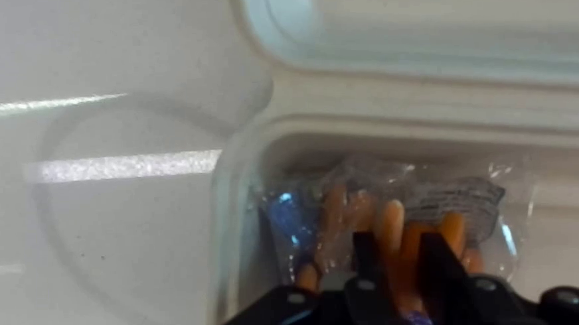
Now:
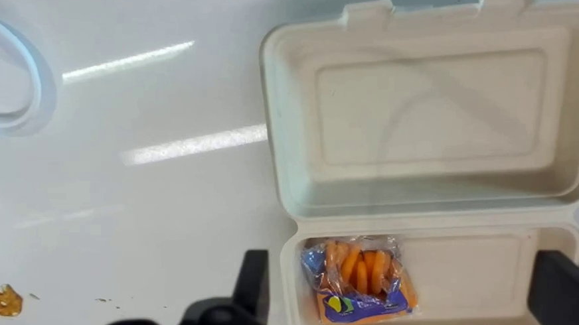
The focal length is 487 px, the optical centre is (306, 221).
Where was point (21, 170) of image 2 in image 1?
out of view
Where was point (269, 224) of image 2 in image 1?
[202, 134]
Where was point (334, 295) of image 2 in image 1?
hidden
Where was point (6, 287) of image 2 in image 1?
out of view
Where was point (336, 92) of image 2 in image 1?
out of view
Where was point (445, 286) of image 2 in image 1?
out of view
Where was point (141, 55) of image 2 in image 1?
out of view
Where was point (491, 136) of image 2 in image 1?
out of view
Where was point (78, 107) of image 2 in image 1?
out of view
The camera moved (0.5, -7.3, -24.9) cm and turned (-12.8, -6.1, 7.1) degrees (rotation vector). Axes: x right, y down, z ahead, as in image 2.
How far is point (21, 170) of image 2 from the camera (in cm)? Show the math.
In image 1: out of view, so can't triangulate
Depth ≈ 42.2 cm
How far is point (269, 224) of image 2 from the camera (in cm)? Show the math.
In image 1: (202, 134)
Lens distortion: small
Without the rotation = (202, 134) rotated by (12.8, 6.1, -7.1) degrees = (233, 29)
Disparity in y = 29 - 224 = -195 px
Pixels from centre = 29 - 221 = -192 px
Depth = (focal length × move down - pixels from centre × move ahead) / disparity = (487 × (-7.3) - (-192) × (-24.9)) / (-195) = (-3555.1 - 4780.8) / (-195) = -8335.9 / (-195) = 42.7 cm
